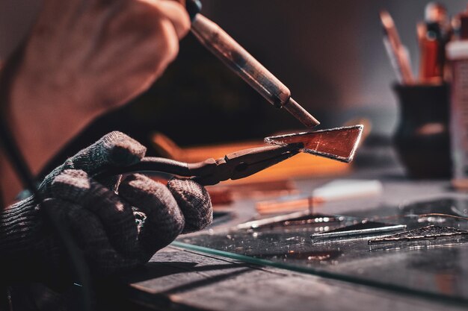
What is the true length of the cup of pencils, not its size in pixels?
1: 10.6 in 2: 7.1 in
2
Guess the length of the metal rod at pixel (248, 68).
1: 1.9 in 2: 3.7 in 3: 14.7 in 4: 7.4 in
2
how long the triangular glass piece at pixel (325, 142) in real life
1: 2.2 in 2: 3.8 in
1
How broad is the plier jaw?
1: 1.2 in 2: 0.6 in
2
Is it the plier jaw or the cup of pencils that's closer to the camera?
1: the plier jaw 2: the cup of pencils
1
From this photo, how wide is the metal rod at pixel (248, 68)?
1: 2.3 in 2: 0.5 in 3: 1.1 in
2
Between the plier jaw at pixel (248, 162) and the metal rod at pixel (248, 68), what's the distance?
1: 0.6 in 2: 2.4 in 3: 1.5 in 4: 0.9 in
2
Okay, and how long is the plier jaw?
1: 4.4 in 2: 2.7 in
2
